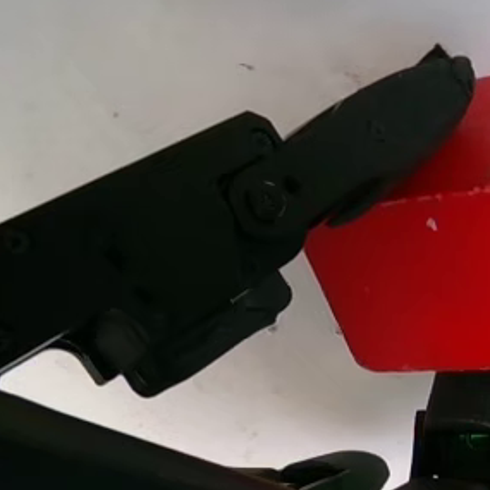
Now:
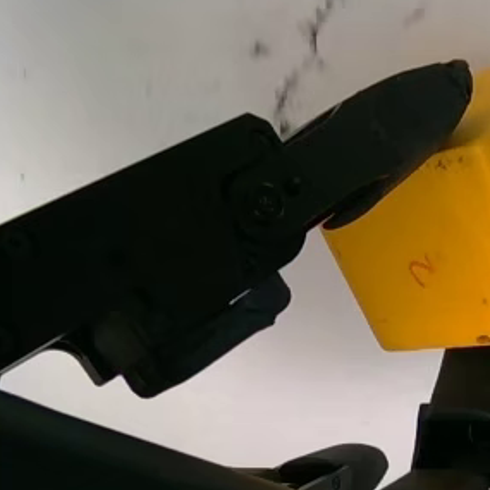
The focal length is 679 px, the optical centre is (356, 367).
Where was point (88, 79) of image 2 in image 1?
out of view
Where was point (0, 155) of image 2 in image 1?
out of view
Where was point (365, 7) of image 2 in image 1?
out of view
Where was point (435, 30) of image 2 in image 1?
out of view
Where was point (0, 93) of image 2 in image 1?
out of view
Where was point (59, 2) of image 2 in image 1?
out of view
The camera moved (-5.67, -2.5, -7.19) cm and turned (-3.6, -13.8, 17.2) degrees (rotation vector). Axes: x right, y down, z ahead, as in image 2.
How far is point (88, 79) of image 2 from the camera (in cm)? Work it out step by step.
In image 1: out of view, so can't triangulate
Depth: about 21.5 cm
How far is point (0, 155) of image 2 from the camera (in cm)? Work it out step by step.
In image 1: out of view, so can't triangulate
Depth: about 24.7 cm
